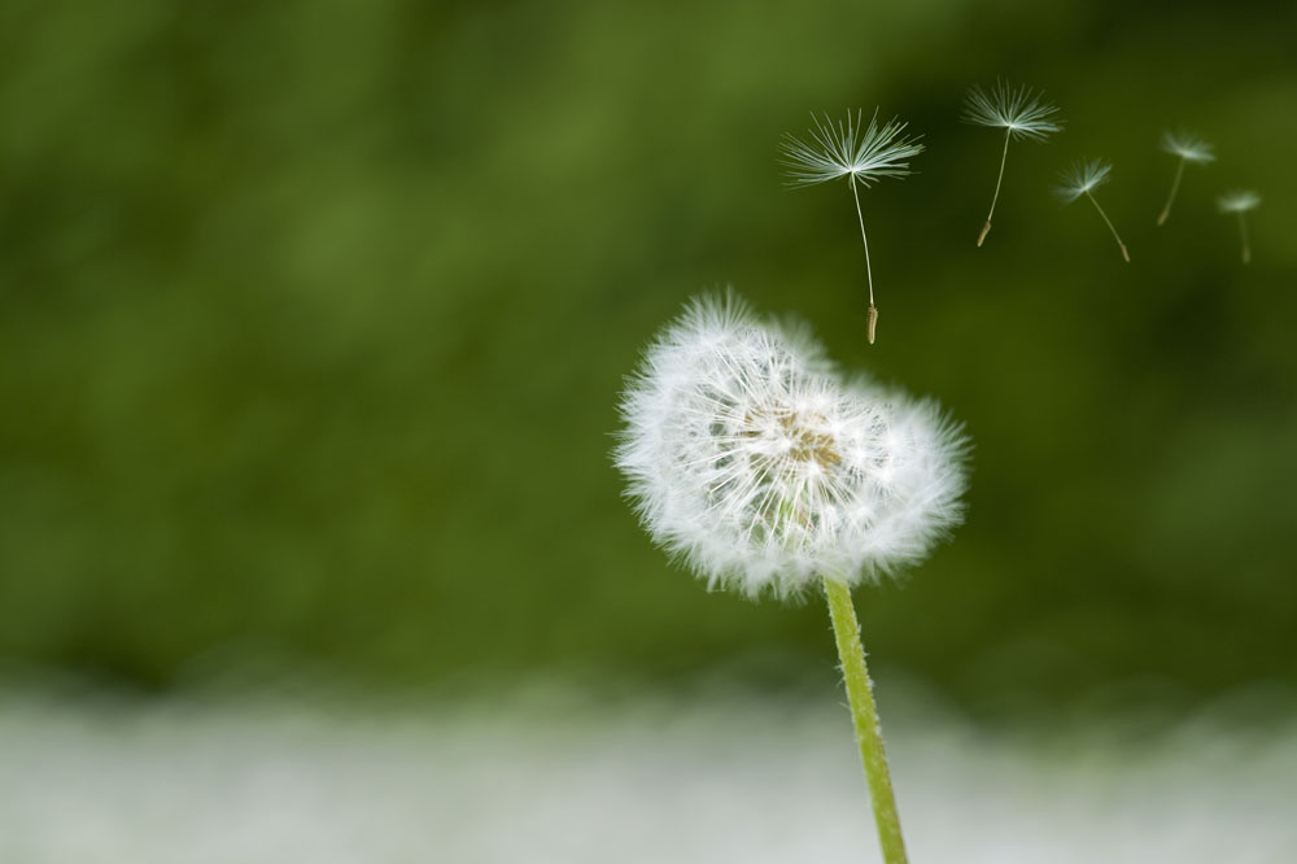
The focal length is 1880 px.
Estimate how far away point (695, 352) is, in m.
0.211
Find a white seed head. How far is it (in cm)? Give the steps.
Position in the image: (781, 457)
Endpoints: (623, 397), (955, 524)
Size in the image = sqrt((955 - 623)**2 + (524 - 397)**2) = 355 px
Physical size ~ 3.7 cm
Distance from the camera = focal length * physical size / size in the image = 1880 * 3.7 / 355 = 19.6 cm
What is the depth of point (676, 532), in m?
0.194
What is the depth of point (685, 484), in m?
0.204
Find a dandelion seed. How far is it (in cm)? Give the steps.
Position in the image: (850, 164)
Endpoints: (847, 112), (873, 343)
Size in the image = sqrt((873 - 847)**2 + (343 - 112)**2) = 232 px
Physical size ~ 2.5 cm
Distance from the camera = focal length * physical size / size in the image = 1880 * 2.5 / 232 = 20.3 cm
